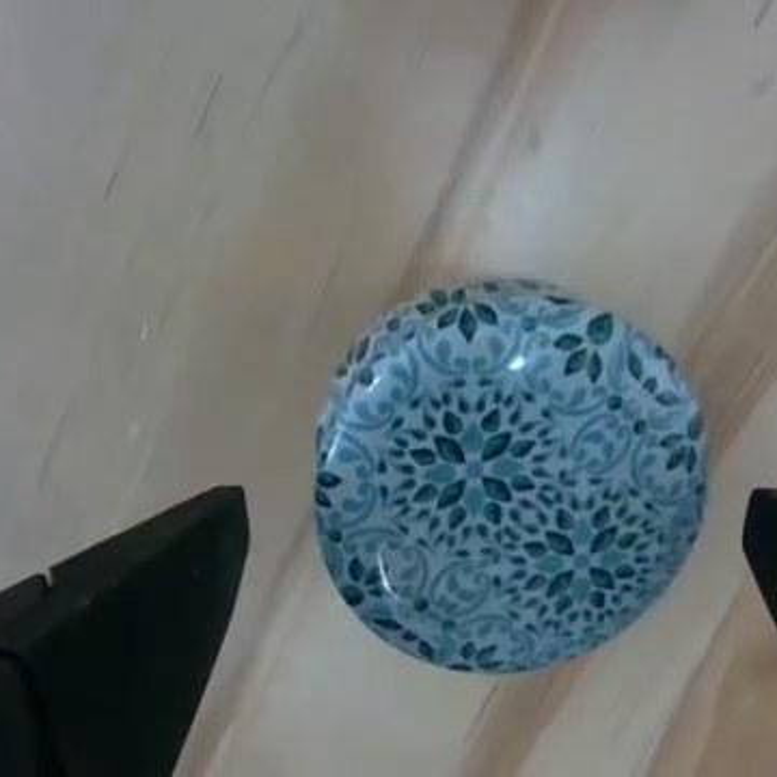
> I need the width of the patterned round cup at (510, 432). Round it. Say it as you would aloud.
Six centimetres
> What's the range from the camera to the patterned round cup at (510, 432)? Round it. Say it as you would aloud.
Ten centimetres
